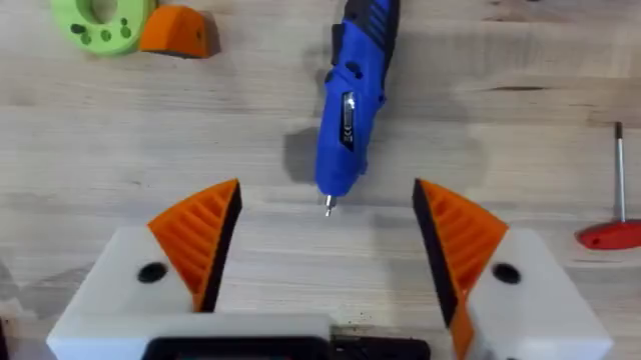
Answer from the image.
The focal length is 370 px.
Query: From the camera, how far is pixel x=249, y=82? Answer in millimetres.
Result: Around 351 mm.
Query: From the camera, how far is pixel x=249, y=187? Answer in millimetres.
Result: Around 377 mm.
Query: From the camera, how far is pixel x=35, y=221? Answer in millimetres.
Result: Around 397 mm.
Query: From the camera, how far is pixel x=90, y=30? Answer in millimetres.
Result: Around 325 mm.
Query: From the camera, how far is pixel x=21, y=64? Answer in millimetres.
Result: Around 355 mm.
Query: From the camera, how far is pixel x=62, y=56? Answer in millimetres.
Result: Around 352 mm.
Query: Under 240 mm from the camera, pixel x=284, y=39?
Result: No.
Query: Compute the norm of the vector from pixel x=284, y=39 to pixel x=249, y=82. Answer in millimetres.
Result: Around 52 mm.
